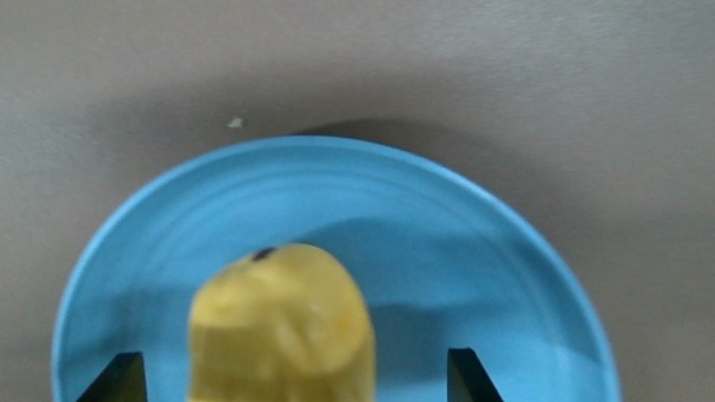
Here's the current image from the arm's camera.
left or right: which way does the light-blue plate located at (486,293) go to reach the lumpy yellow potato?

left

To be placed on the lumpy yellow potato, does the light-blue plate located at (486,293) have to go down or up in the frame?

down

